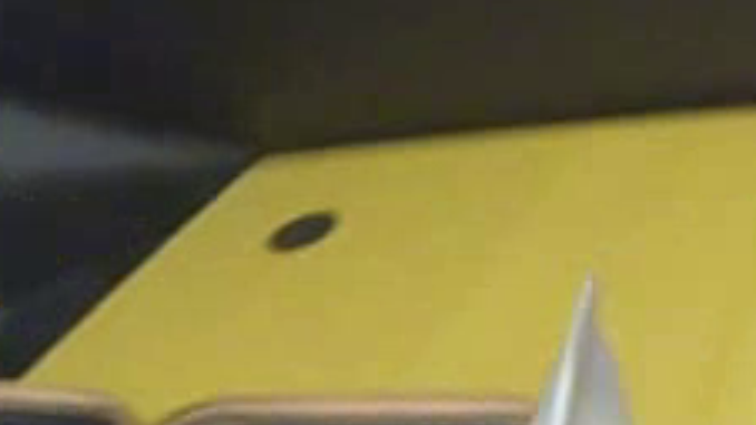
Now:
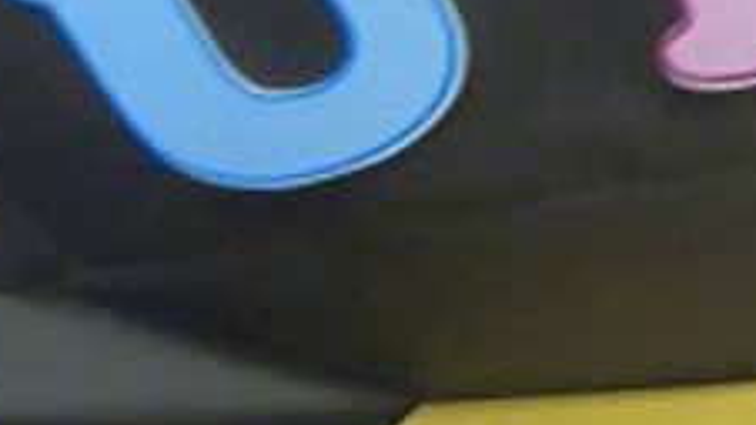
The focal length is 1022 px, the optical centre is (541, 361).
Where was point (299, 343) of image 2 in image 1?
[115, 88]
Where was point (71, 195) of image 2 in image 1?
out of view
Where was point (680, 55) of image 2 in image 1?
out of view
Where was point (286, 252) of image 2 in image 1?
out of view
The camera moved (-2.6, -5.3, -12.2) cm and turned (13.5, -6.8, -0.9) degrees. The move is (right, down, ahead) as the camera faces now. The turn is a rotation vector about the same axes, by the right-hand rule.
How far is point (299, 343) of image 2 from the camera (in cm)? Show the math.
Same point in image 1: (115, 88)
Lens distortion: too large to triangulate
Depth by eye ≈ 81.2 cm
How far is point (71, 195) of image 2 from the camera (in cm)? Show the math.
Same point in image 1: out of view, so can't triangulate
Depth by eye ≈ 71.2 cm
